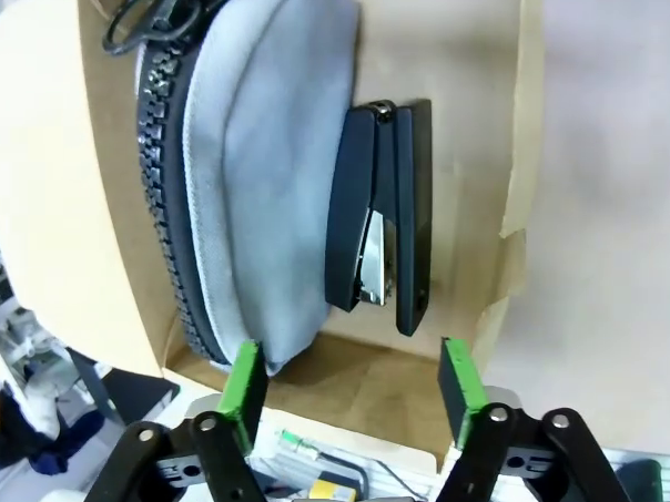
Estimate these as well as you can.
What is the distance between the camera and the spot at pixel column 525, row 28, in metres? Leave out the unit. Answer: 0.091
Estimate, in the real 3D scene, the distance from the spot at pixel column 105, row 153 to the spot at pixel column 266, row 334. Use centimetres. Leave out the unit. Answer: 12.5
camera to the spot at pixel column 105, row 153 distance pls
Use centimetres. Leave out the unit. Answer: 17.6
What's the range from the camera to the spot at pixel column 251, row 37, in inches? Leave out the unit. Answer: 4.9
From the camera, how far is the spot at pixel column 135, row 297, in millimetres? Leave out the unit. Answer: 212
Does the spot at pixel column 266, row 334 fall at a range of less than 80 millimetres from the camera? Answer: no
